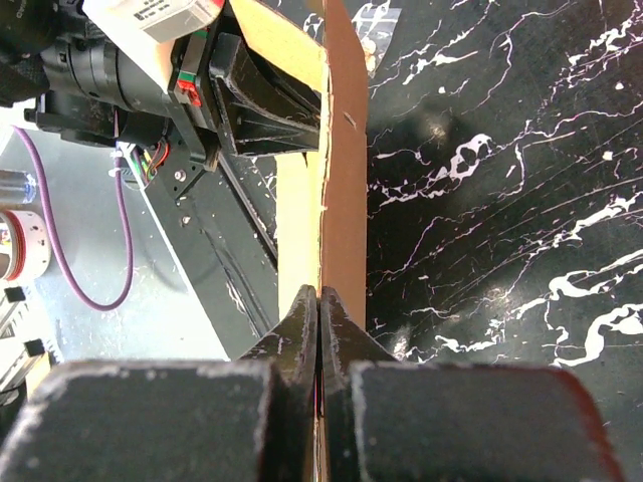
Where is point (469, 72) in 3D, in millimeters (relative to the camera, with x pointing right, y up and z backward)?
(120, 144, -325)

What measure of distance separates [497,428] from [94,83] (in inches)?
9.94

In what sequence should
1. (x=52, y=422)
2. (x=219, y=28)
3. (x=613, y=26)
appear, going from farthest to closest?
(x=613, y=26), (x=219, y=28), (x=52, y=422)

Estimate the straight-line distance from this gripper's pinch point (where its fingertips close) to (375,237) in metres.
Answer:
0.231

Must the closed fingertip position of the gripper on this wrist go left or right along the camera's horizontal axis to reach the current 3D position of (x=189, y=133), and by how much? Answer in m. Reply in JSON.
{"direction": "left", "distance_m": 0.077}

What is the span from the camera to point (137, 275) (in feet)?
1.786

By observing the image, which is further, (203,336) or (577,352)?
(203,336)

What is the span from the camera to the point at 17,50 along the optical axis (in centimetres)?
19.0

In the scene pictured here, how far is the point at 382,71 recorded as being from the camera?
36.2cm

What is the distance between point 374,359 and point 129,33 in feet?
0.507

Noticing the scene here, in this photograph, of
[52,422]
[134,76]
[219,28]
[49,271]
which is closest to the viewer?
[52,422]

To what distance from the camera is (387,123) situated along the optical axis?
36.2cm

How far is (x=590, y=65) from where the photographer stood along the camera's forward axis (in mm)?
285

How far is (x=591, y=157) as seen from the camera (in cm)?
28.8

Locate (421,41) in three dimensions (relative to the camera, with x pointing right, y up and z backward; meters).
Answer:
(0.084, 0.179, -0.343)

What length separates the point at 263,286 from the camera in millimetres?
440

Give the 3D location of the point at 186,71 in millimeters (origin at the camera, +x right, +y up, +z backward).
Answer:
(-63, 79, -178)

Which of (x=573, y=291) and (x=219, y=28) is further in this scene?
(x=573, y=291)

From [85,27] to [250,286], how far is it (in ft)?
0.981

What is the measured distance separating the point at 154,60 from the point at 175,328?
16.16 inches

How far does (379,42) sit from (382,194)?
140 millimetres

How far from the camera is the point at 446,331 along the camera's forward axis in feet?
1.135

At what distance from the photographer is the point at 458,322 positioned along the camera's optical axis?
0.341m

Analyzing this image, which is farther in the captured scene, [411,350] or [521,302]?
[411,350]

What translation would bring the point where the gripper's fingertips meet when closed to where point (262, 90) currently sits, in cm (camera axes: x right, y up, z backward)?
(-3.2, 10.3, -6.4)

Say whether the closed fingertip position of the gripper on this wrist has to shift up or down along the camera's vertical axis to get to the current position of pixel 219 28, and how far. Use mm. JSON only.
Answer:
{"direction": "up", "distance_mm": 123}

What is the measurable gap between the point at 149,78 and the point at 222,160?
0.259 m
